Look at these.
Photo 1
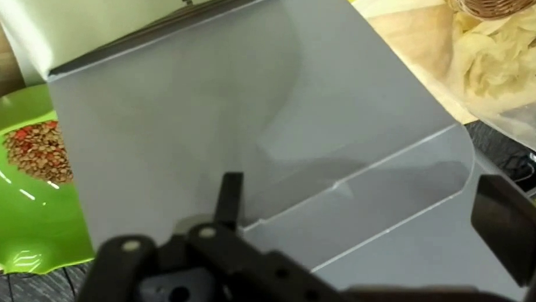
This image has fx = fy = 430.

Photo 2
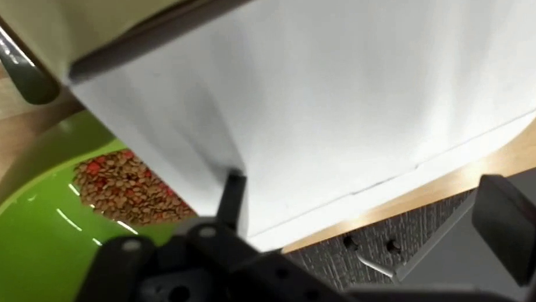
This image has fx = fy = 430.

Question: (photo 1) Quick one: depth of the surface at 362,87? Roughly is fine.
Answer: 19 cm.

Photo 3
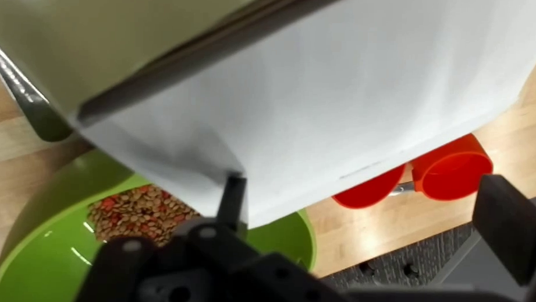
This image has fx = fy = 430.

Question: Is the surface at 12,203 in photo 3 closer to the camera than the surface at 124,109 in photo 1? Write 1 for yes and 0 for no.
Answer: 0

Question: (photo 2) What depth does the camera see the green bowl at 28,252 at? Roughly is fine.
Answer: 27 cm.

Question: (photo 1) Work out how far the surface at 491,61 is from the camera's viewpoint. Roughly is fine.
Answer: 58 cm.

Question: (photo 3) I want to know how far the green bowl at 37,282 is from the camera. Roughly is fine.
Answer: 26 cm.

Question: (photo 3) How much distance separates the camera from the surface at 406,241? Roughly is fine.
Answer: 48 cm.

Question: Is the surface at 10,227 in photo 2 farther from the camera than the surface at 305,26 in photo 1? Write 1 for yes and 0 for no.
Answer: 1

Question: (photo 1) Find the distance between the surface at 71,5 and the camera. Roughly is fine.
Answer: 19 cm.

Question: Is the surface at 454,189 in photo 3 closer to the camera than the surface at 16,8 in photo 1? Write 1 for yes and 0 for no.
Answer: 0

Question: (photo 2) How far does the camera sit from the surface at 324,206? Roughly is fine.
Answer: 19 cm.

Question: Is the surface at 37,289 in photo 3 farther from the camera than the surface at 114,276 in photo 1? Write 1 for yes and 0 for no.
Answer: 1

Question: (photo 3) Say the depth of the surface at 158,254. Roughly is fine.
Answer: 11 cm.

